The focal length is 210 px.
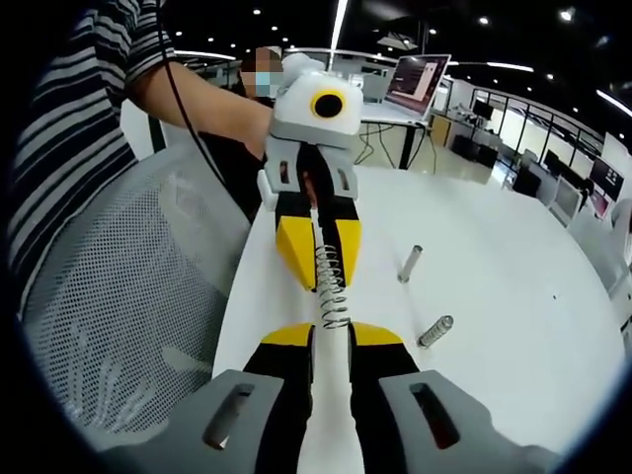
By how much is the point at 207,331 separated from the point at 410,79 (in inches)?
33.80

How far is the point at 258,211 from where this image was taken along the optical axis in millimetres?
360

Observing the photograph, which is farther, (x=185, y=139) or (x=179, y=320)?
(x=185, y=139)

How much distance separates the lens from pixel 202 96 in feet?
0.67

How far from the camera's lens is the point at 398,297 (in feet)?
0.79

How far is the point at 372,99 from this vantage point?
4038mm

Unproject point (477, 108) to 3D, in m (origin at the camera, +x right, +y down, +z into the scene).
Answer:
(3.242, -2.651, 2.928)

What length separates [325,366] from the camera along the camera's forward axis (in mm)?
172

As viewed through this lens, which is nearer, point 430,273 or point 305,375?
point 305,375

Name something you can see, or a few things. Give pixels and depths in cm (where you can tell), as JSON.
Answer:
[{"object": "grey mesh chair", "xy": [128, 286]}, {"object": "laptop", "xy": [420, 79], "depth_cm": 48.7}]

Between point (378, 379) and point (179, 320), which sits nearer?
point (378, 379)

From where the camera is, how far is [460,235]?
0.35m

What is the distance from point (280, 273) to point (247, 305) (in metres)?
0.06

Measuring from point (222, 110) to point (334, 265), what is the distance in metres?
0.24

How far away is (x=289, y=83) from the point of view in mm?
145

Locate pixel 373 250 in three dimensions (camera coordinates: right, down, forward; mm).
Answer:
(73, 25, 303)

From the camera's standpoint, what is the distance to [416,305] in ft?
0.75

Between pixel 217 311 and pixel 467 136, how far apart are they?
5.12m
